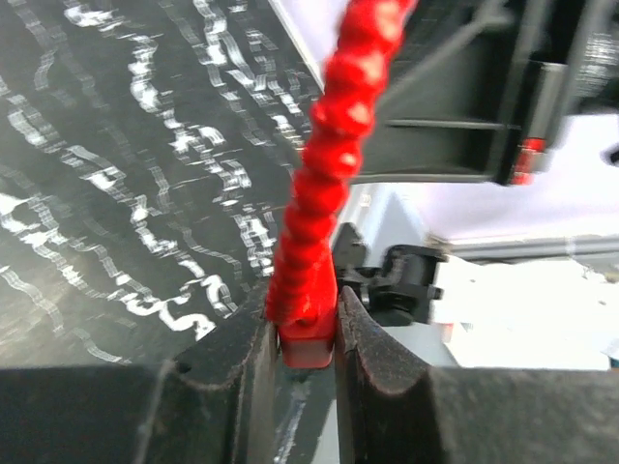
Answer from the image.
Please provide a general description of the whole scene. A dark gripper at the bottom of the view is at the lower end of a long, red, ridged object. Behind it lies a dark surface with wavy white veins, while blurred black equipment and a bright white and pale purple area appear on the right.
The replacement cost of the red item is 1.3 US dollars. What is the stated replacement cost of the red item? The stated replacement cost is 1.3 US dollars.
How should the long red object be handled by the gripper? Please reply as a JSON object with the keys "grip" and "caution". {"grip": "Hold it steadily near its lower end with moderate, even pressure.", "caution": "Move slowly so that its free length does not strike the nearby black equipment."}
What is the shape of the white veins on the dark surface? The white veins are wavy, irregular lines.
Give me the range from the camera to the point at pixel column 308, row 333. Use inches. Just the number. 4.4
